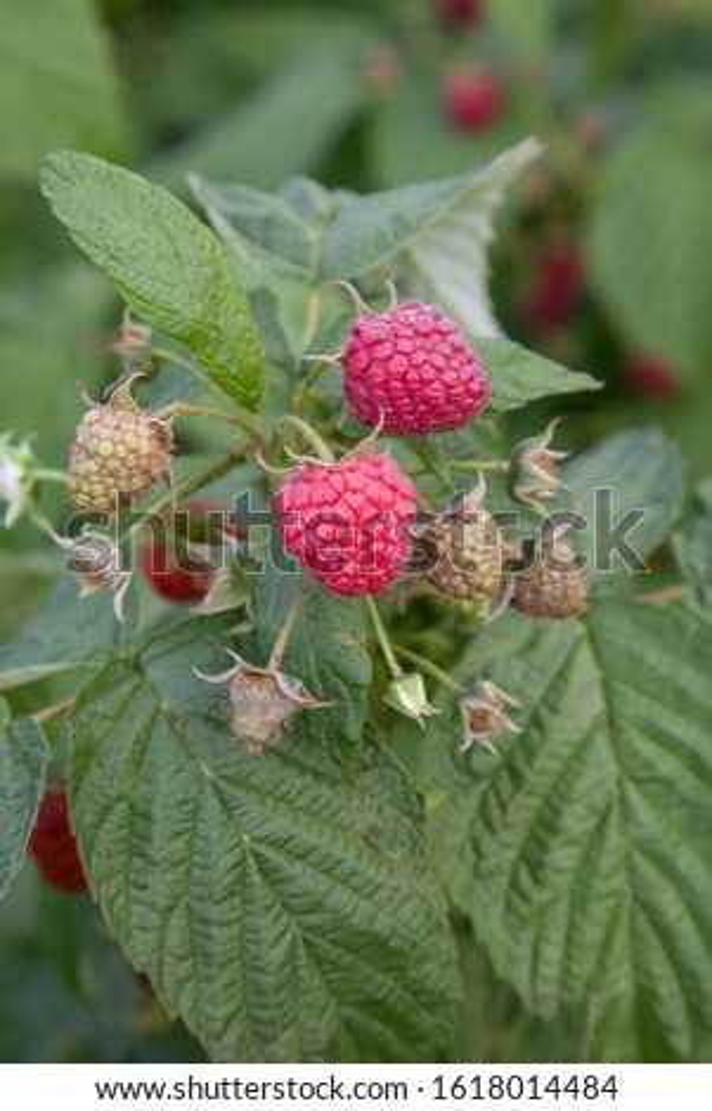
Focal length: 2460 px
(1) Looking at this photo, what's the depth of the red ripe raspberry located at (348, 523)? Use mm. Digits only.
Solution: 335
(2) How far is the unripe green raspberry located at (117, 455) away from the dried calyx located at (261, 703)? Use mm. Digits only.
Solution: 41
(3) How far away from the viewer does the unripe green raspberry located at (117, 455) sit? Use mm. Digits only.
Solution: 345
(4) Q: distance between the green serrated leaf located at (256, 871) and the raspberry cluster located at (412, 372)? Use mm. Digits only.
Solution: 85
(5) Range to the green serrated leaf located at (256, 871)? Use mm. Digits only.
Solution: 377
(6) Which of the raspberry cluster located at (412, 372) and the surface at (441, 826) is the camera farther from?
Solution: surface at (441, 826)
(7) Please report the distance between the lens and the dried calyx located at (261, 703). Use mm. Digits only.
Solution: 353
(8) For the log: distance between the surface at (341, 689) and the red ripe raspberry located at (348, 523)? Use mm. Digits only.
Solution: 30
